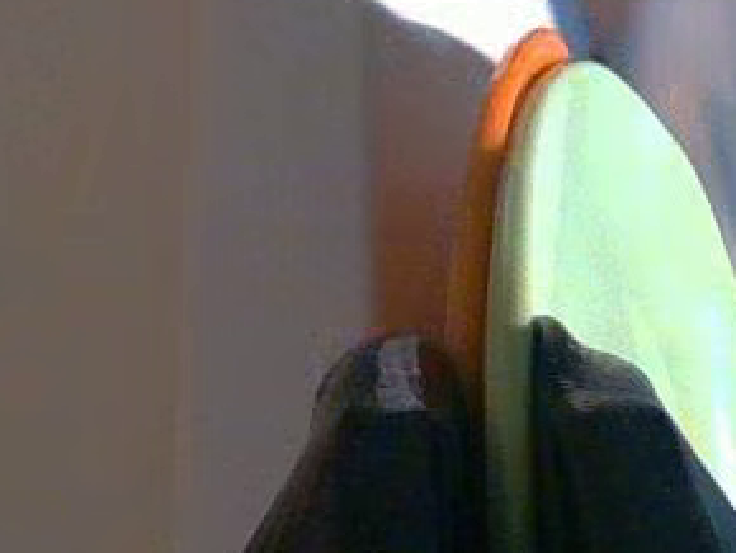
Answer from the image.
1. distance camera the spot at 326,227
Report lengths in centimeters. Just the number.
15.5
2. How far away does the spot at 470,353 sit from the point where this was shot in centimeters? Just the number.
8.9
3. For my depth test, please say which of the spot at 374,300 and the spot at 587,361 is the farther object.
spot at 374,300
